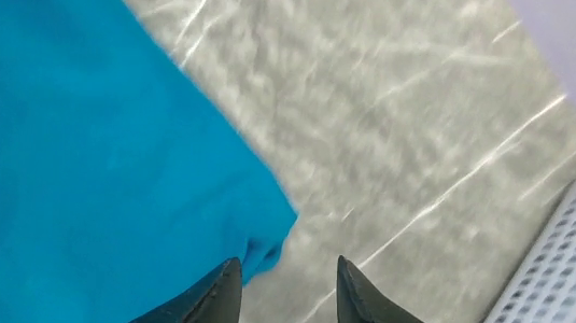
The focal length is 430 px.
**Should you shift left or right to be lined up with the cloth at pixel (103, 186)? Return JSON.**
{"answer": "left"}

**Tell me how much farther the gripper must advance to line up with the cloth. [m] Return JSON.**
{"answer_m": 0.046}

